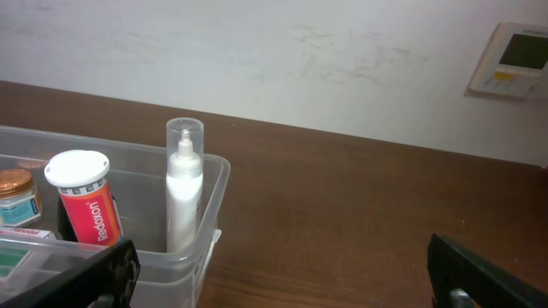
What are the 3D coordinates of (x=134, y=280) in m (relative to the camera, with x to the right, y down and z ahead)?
(-0.042, 0.039, 0.084)

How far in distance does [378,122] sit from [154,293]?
0.55 metres

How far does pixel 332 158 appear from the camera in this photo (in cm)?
52.8

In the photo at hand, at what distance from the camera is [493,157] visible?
623 millimetres

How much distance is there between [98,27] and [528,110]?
90.2 centimetres

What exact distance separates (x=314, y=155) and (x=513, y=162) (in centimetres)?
46.7

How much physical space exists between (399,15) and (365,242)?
415 millimetres

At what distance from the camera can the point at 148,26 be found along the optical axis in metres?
0.56

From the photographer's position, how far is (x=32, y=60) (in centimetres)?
61.6

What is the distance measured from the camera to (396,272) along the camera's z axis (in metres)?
0.31

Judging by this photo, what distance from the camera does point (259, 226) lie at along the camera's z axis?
13.70 inches

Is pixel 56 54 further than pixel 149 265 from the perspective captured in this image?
Yes

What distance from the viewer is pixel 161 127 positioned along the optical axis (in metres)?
0.55

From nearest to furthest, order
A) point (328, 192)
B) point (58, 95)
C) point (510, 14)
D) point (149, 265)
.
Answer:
point (149, 265) < point (328, 192) < point (510, 14) < point (58, 95)

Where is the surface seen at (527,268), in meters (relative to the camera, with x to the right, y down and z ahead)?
(0.317, 0.143, 0.343)

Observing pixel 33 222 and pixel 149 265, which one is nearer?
pixel 149 265

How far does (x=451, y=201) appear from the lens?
1.479 ft

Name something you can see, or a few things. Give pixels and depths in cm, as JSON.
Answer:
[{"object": "white bottle", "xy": [183, 192], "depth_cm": 23.4}, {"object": "jar", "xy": [15, 192], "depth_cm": 27.5}, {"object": "wall-mounted white panel", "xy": [512, 59], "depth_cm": 51.7}, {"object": "red tube", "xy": [84, 205], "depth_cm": 18.0}]
